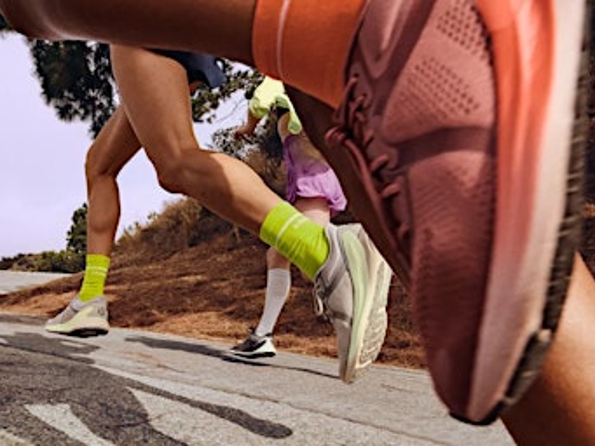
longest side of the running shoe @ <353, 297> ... 0.3 m.
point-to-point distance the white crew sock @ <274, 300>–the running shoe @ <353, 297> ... 1.7 m.
